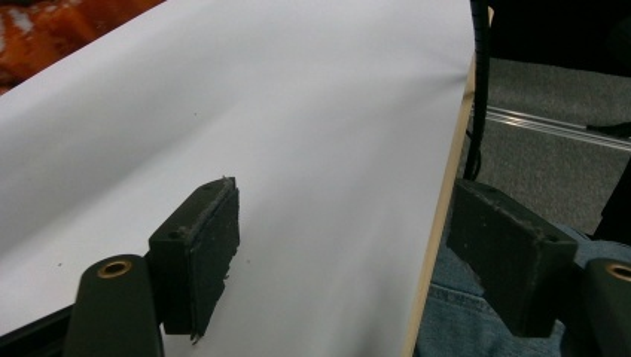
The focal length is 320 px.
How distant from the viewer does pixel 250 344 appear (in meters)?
0.143

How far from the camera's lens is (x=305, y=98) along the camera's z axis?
261mm

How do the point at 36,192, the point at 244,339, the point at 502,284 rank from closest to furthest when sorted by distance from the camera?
the point at 502,284
the point at 244,339
the point at 36,192

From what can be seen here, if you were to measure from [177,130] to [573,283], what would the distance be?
24.1 centimetres

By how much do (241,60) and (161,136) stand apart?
0.115 metres

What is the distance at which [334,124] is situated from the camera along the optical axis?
24.0cm

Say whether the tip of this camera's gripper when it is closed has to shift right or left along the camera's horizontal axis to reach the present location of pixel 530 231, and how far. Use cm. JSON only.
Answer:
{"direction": "right", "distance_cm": 4.2}

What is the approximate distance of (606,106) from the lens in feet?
4.167

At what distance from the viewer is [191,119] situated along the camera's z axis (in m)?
0.248

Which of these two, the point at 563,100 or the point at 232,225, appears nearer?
the point at 232,225

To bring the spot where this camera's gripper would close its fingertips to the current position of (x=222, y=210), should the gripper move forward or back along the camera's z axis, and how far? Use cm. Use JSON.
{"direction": "back", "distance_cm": 3.0}

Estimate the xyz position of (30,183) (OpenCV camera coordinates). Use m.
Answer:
(-0.188, 0.003, 0.211)

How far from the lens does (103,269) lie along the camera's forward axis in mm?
66

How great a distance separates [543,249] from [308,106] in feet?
0.670

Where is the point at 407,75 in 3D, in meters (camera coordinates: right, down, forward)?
(0.079, -0.090, 0.279)

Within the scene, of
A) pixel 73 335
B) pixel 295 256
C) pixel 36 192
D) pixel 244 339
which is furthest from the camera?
pixel 36 192

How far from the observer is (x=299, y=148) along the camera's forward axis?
224 millimetres

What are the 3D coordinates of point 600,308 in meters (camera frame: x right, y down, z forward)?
(0.055, 0.025, 0.062)

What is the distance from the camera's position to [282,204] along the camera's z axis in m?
0.193

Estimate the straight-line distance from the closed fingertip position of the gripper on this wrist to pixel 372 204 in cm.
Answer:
8.1

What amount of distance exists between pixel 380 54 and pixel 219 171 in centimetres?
19.2

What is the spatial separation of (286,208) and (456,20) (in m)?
0.299

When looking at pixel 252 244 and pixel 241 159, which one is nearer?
pixel 252 244

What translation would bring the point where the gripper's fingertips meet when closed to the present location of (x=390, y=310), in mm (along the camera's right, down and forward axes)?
(25, 54, 37)

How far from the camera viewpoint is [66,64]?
0.312 metres

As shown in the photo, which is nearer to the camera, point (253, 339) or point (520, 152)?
point (253, 339)

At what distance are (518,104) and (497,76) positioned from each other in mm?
209
